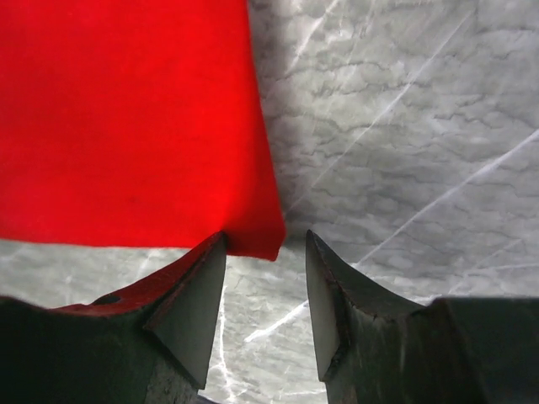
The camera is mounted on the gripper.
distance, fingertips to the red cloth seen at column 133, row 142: 71 millimetres
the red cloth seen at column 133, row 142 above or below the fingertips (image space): above
